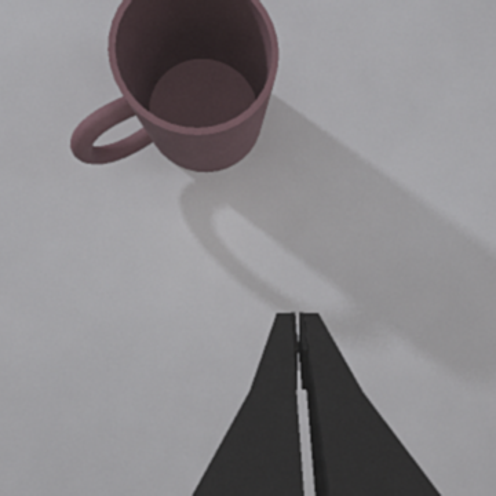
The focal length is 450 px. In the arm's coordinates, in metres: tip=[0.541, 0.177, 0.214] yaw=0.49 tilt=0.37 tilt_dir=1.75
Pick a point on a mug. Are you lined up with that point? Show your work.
Mug: pixel (186, 81)
Where the gripper would land: (258, 290)
Gap right in the picture ≈ -0.045 m
Gap up in the picture ≈ 0.130 m
Picture right, in the arm's axes = (cos(yaw), sin(yaw)) = (cos(0.49), sin(0.49)) = (0.882, 0.471)
Picture up, in the arm's axes = (-sin(yaw), cos(yaw)) = (-0.471, 0.882)
Move = gap right × picture right + gap up × picture up = -0.045 × (0.882, 0.471) + 0.130 × (-0.471, 0.882) = (-0.101, 0.093) m
Target = tip + move = (0.541, 0.177) + (-0.101, 0.093) = (0.440, 0.270) m
Length of the move = √((-0.101)² + 0.093²) = 0.137 m
Lined up (within 0.02 m)? 0.137 ≥ 0.02, so no
